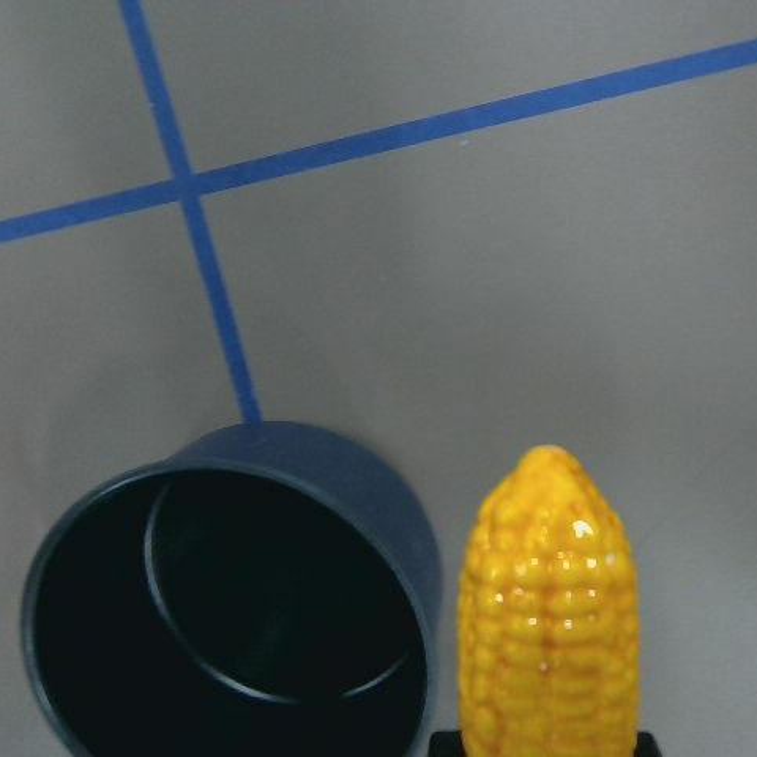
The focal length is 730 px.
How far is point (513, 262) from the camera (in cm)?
32.3
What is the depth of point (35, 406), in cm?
34.8
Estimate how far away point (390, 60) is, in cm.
31.1
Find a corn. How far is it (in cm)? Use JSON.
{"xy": [546, 603], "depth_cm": 13.4}
